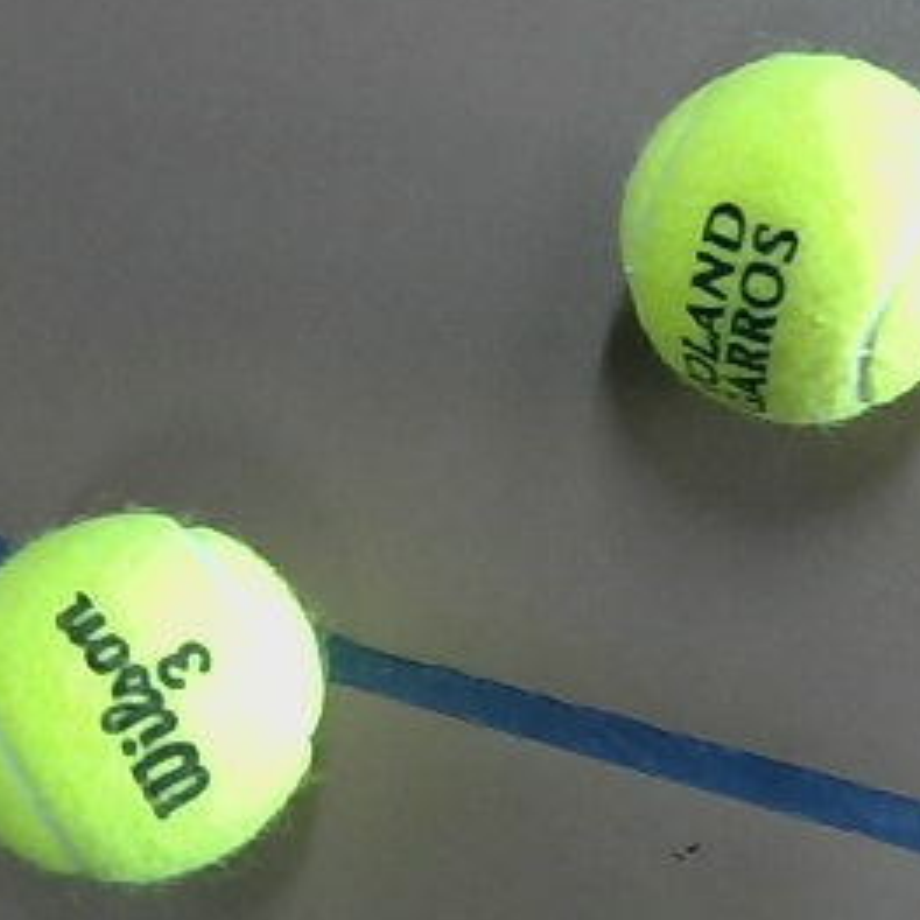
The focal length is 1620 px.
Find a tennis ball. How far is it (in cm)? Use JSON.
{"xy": [134, 673], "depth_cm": 27.5}
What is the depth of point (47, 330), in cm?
34.7
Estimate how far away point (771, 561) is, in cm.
33.3
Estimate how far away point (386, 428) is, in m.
0.34
